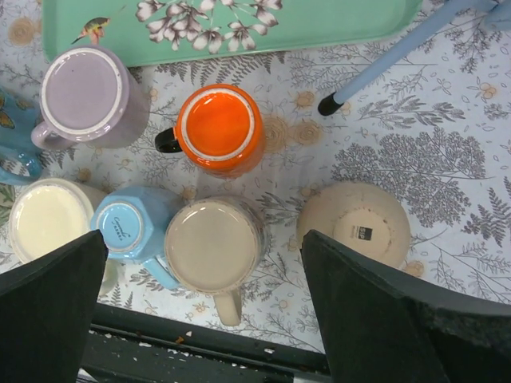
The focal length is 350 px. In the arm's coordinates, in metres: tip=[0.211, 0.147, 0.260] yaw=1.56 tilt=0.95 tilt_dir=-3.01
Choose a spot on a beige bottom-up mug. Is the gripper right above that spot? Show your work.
Beige bottom-up mug: pixel (216, 233)
Spot straight below the gripper: (233, 228)
Gap right in the image ≈ -0.013 m
Gap up in the image ≈ -0.004 m
Image right, in the arm's axes = (cos(yaw), sin(yaw)) = (cos(1.56), sin(1.56)) = (0.011, 1.000)
Image up, in the arm's axes = (-sin(yaw), cos(yaw)) = (-1.000, 0.011)
Move = gap right * image right + gap up * image up = -0.013 * (0.011, 1.000) + (-0.004) * (-1.000, 0.011) = (0.004, -0.013) m
New position = tip + move = (0.211, 0.147) + (0.004, -0.013) = (0.215, 0.134) m
Length of the move = sqrt(0.004^2 + (-0.013)^2) = 0.014 m
Lined up (within 0.02 m)? 0.014 < 0.02, so yes
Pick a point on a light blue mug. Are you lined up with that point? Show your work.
Light blue mug: pixel (134, 215)
Spot straight below the gripper: (233, 228)
Gap right in the image ≈ -0.092 m
Gap up in the image ≈ 0.010 m
Image right, in the arm's axes = (cos(yaw), sin(yaw)) = (cos(1.56), sin(1.56)) = (0.011, 1.000)
Image up, in the arm's axes = (-sin(yaw), cos(yaw)) = (-1.000, 0.011)
Move = gap right * image right + gap up * image up = -0.092 * (0.011, 1.000) + 0.010 * (-1.000, 0.011) = (-0.011, -0.092) m
New position = tip + move = (0.211, 0.147) + (-0.011, -0.092) = (0.200, 0.055) m
Length of the move = sqrt((-0.011)^2 + (-0.092)^2) = 0.093 m
Lined up (within 0.02 m)? 0.093 >= 0.02, so no
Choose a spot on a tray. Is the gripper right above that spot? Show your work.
Tray: pixel (256, 25)
Spot straight below the gripper: (233, 228)
Gap right in the image ≈ 0.014 m
Gap up in the image ≈ 0.233 m
Image right, in the arm's axes = (cos(yaw), sin(yaw)) = (cos(1.56), sin(1.56)) = (0.011, 1.000)
Image up, in the arm's axes = (-sin(yaw), cos(yaw)) = (-1.000, 0.011)
Move = gap right * image right + gap up * image up = 0.014 * (0.011, 1.000) + 0.233 * (-1.000, 0.011) = (-0.233, 0.017) m
New position = tip + move = (0.211, 0.147) + (-0.233, 0.017) = (-0.022, 0.164) m
Length of the move = sqrt((-0.233)^2 + 0.017^2) = 0.234 m
Lined up (within 0.02 m)? 0.234 >= 0.02, so no
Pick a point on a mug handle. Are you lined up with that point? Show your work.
Mug handle: pixel (2, 175)
Spot straight below the gripper: (233, 228)
Gap right in the image ≈ -0.257 m
Gap up in the image ≈ 0.053 m
Image right, in the arm's axes = (cos(yaw), sin(yaw)) = (cos(1.56), sin(1.56)) = (0.011, 1.000)
Image up, in the arm's axes = (-sin(yaw), cos(yaw)) = (-1.000, 0.011)
Move = gap right * image right + gap up * image up = -0.257 * (0.011, 1.000) + 0.053 * (-1.000, 0.011) = (-0.056, -0.256) m
New position = tip + move = (0.211, 0.147) + (-0.056, -0.256) = (0.155, -0.109) m
Length of the move = sqrt((-0.056)^2 + (-0.256)^2) = 0.262 m
Lined up (within 0.02 m)? 0.262 >= 0.02, so no
